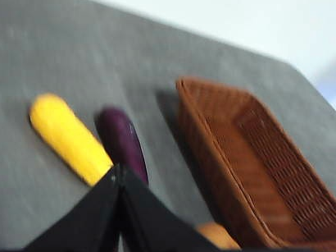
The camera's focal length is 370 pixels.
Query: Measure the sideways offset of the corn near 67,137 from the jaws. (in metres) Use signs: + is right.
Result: -0.057
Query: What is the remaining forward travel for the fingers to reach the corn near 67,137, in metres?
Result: 0.251
